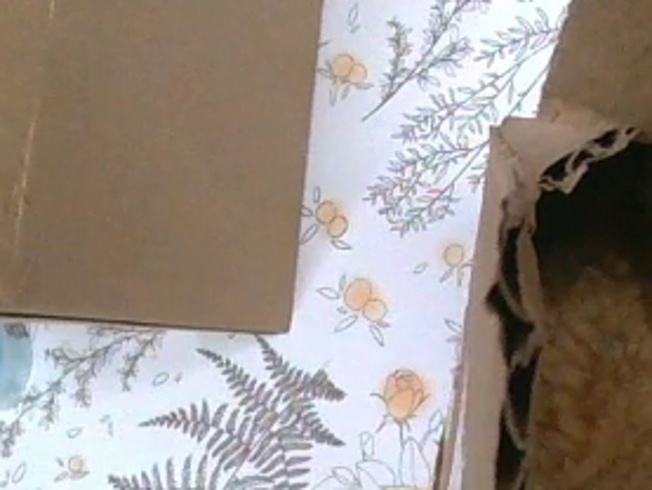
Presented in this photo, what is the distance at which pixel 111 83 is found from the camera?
0.270m

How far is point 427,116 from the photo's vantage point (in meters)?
0.372

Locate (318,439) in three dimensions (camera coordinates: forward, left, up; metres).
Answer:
(0.374, 0.003, -0.079)

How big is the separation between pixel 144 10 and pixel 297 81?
106 mm

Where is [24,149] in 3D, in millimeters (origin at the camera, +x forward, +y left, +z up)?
(241, 74, 23)

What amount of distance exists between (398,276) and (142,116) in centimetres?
12.8

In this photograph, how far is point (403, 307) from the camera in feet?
1.198

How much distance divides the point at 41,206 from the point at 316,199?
15.8 centimetres

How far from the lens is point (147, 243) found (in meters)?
0.292

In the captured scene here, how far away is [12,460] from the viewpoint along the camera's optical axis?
17.35 inches

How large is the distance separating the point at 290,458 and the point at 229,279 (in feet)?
0.285

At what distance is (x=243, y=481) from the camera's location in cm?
38.6

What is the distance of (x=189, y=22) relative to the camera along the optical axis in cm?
30.7

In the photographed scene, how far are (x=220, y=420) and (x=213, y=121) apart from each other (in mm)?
138

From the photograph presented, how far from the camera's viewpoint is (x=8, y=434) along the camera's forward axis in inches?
17.48

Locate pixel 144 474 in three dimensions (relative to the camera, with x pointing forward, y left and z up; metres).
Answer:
(0.408, 0.079, -0.101)

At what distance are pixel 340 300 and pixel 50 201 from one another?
0.153m

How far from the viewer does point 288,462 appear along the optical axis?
14.90 inches
